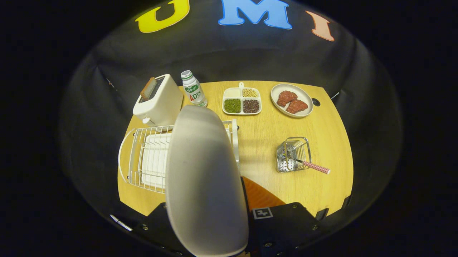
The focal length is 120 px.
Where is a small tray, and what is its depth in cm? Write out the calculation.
Location: (234, 92)
Opposite edges: (222, 98), (260, 98)
Apparent span = 260 - 222 = 38 px
True span ≈ 15.8 cm
Distance from the camera = focal length · true span / apparent span = 120 · 15.8 / 38 = 49.9 cm
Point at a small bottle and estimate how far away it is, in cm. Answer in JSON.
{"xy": [191, 85], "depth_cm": 33.3}
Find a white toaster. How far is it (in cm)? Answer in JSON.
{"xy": [156, 110], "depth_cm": 30.3}
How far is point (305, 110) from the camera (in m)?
0.43
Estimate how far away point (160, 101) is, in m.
0.31
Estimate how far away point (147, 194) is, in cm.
31.1
